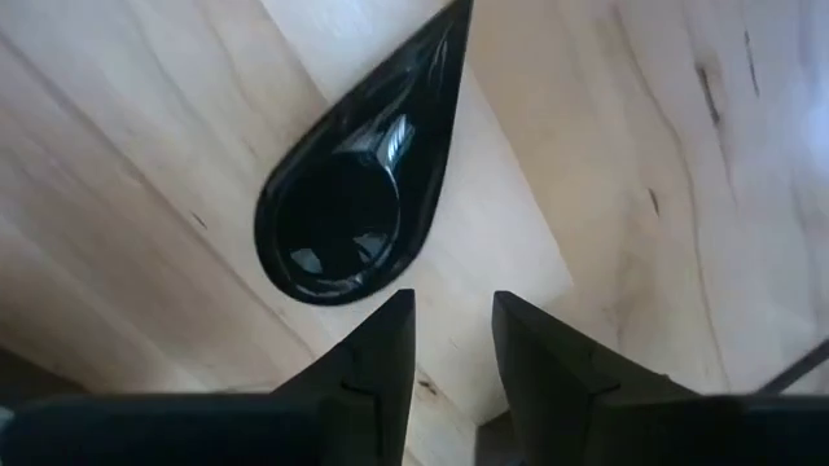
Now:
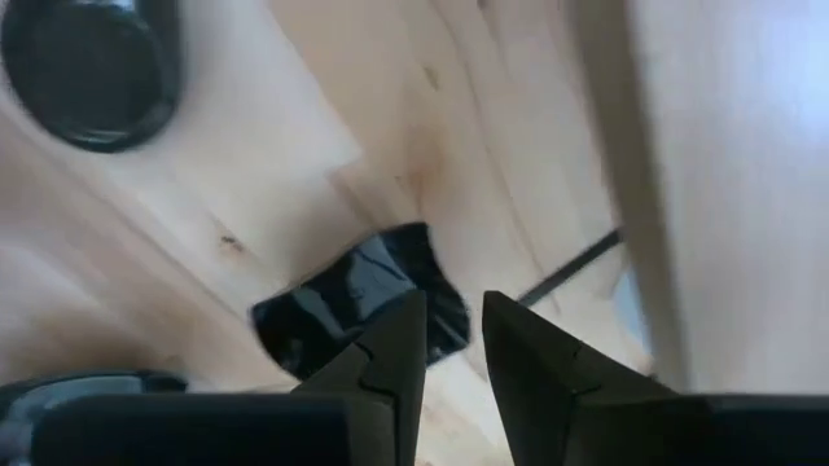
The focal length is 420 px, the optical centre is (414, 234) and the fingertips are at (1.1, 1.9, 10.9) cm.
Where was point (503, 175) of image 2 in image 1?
[709, 298]
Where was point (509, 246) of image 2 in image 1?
[703, 372]
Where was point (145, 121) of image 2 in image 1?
[376, 270]
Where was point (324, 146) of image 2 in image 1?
[536, 281]
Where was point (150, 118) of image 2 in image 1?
[386, 268]
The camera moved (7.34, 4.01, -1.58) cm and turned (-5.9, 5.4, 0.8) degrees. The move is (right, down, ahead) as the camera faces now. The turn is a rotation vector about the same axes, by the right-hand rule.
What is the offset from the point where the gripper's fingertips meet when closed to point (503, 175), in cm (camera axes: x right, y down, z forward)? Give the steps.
In image 1: (709, 298)
Lens distortion: small
Without the rotation = (709, 298) rotated by (5.9, -5.4, -0.8) degrees = (652, 248)
Disparity in x = 652 - 503 = 149 px
Pixels from centre = 652 - 414 = 238 px
Depth = (focal length * move right - pixels from centre * move ahead) / disparity = (420 * 7.34 - 238 * (-1.58)) / 149 = (3082.8 - (-376.04)) / 149 = 3458.84 / 149 = 23.2 cm
Right of the camera = (x - centre x) * depth / focal length = (503 - 414) * 23.2 / 420 = 4.9 cm
Down from the camera = (y - centre y) * depth / focal length = (175 - 234) * 23.2 / 420 = -3.3 cm
From the fingertips = (right, down, depth) - fingertips = (4.9, -3.3, 23.2) - (1.1, 1.9, 10.9) = (3.8, -5.2, 12.3) cm
Would closing now pinch that exact spot? no
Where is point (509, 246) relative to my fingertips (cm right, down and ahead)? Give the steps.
In image 1: (703, 372)
Lens distortion: small
Without the rotation = (703, 372) rotated by (5.9, -5.4, -0.8) degrees = (643, 316)
Disparity in x = 643 - 509 = 134 px
Pixels from centre = 643 - 414 = 229 px
Depth = (focal length * move right - pixels from centre * move ahead) / disparity = (420 * 7.34 - 229 * (-1.58)) / 134 = (3082.8 - (-361.82)) / 134 = 3444.62 / 134 = 25.7 cm
Right of the camera = (x - centre x) * depth / focal length = (509 - 414) * 25.7 / 420 = 5.8 cm
Down from the camera = (y - centre y) * depth / focal length = (246 - 234) * 25.7 / 420 = 0.7 cm
From the fingertips = (right, down, depth) - fingertips = (5.8, 0.7, 25.7) - (1.1, 1.9, 10.9) = (4.7, -1.2, 14.8) cm
Would closing now pinch that exact spot? no
